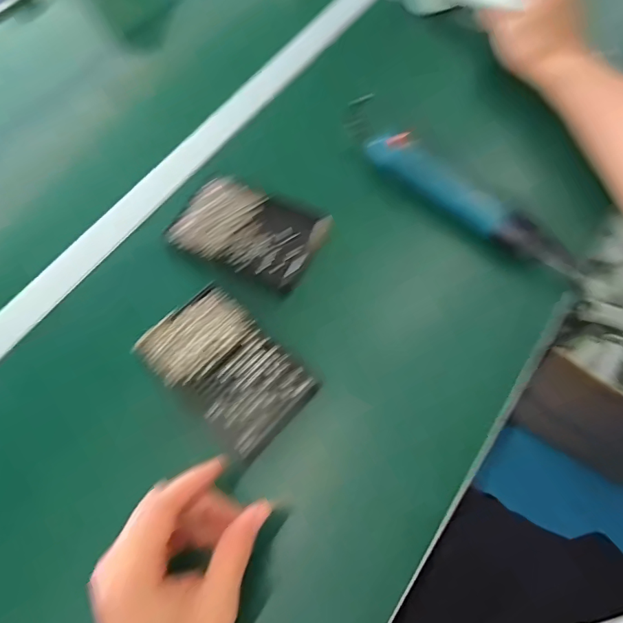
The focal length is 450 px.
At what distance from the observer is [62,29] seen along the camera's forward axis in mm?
1010

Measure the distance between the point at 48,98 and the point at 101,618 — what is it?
3.754ft

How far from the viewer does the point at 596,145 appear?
1.445 feet

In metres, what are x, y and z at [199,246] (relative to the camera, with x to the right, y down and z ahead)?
(-0.111, -0.064, 0.443)

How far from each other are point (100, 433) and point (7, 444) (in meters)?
0.081

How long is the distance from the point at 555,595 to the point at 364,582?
0.677 ft

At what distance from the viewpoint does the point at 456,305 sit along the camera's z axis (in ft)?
1.792

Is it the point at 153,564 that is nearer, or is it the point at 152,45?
the point at 153,564

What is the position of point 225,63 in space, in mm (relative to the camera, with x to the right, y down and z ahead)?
(-232, -666, 1202)

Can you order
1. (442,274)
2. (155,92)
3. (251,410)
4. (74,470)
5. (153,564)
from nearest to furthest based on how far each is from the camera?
(153,564) → (251,410) → (74,470) → (442,274) → (155,92)

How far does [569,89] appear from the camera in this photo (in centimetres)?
45.4

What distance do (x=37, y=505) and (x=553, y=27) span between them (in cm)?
68.7

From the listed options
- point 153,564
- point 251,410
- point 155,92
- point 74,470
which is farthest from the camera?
point 155,92

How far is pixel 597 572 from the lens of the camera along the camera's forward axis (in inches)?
18.26

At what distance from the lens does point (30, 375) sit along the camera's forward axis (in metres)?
0.414

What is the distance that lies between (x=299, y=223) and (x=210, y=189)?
0.097 m

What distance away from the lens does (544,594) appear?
49.1 cm

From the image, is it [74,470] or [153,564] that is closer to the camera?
[153,564]

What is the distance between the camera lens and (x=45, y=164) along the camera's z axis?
1.077 m

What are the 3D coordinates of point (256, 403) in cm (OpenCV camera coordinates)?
(-4.6, 7.7, 37.3)

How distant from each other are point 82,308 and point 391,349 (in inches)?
14.45

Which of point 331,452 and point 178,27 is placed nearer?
point 331,452

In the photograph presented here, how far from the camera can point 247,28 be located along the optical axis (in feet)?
3.797
